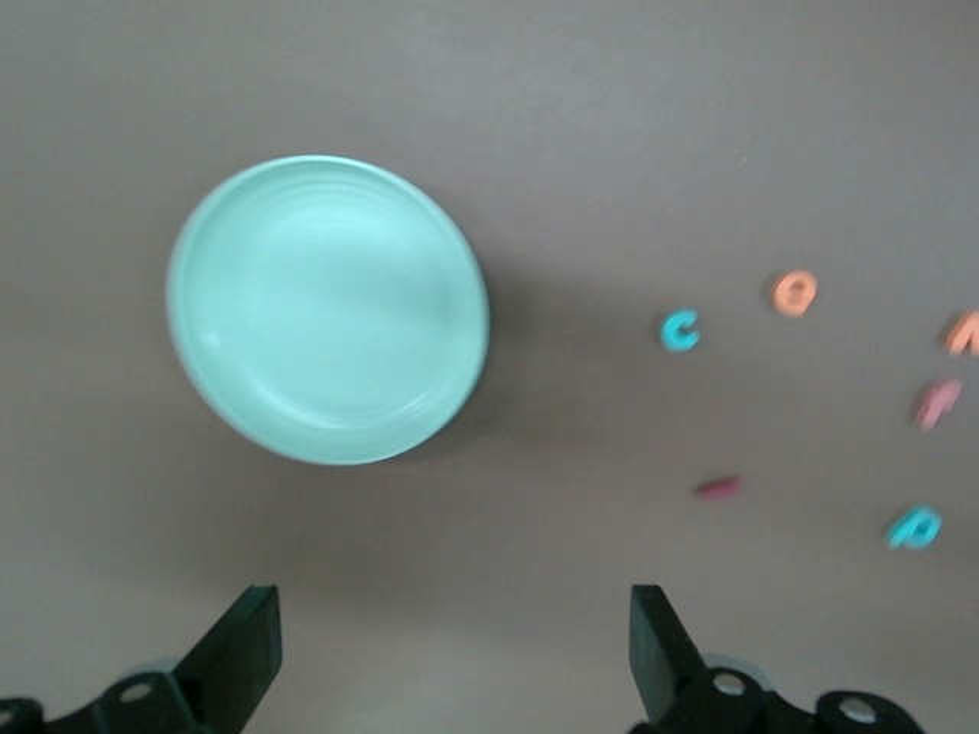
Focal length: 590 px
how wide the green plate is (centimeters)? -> Roughly 20.1 cm
